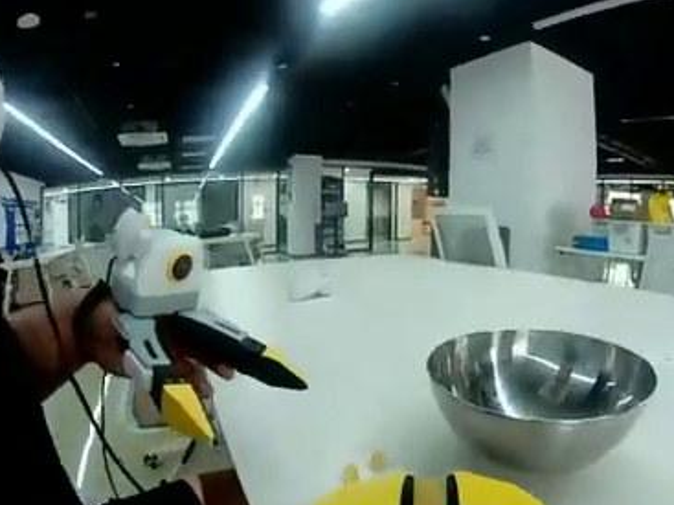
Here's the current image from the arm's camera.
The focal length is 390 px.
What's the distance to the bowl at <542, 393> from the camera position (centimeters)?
30.1
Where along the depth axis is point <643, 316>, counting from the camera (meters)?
0.649
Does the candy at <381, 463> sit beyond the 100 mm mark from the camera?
Yes
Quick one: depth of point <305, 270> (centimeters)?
153.1
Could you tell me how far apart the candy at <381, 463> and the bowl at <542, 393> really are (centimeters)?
16.2
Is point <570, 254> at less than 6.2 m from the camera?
Yes
